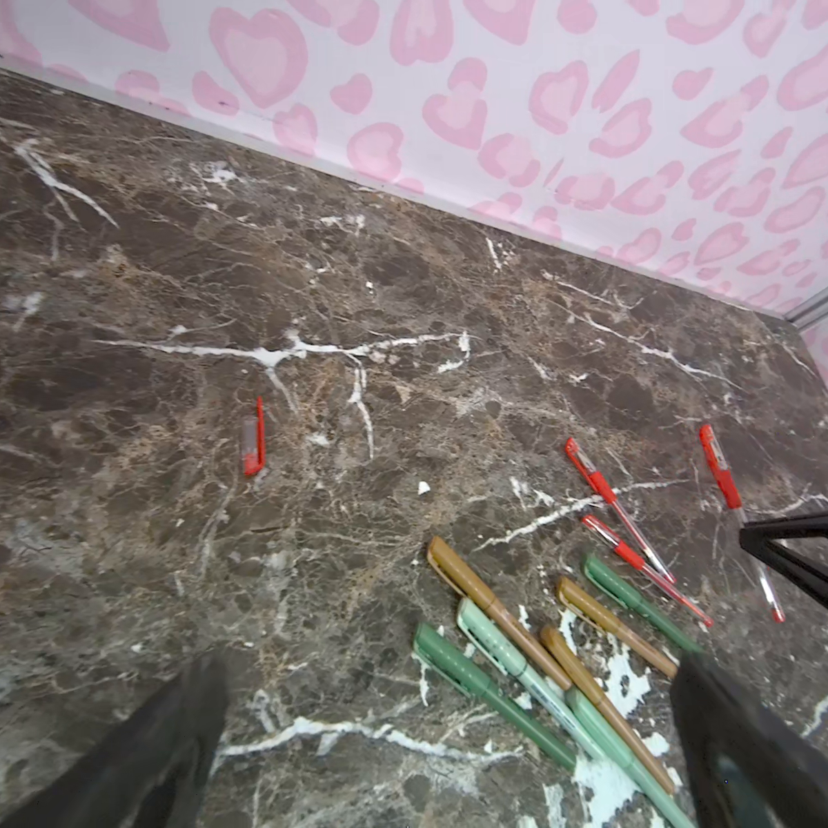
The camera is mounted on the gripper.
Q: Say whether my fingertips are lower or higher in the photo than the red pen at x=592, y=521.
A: Lower.
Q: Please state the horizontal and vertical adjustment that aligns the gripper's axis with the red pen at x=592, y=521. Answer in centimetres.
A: right: 12, down: 17
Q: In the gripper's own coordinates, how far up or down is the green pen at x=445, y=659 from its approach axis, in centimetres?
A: down: 17
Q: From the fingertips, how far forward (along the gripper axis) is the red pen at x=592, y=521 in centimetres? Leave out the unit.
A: 25
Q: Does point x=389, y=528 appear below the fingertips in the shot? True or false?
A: False.
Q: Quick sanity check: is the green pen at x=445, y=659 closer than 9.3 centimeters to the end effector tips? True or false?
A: False.
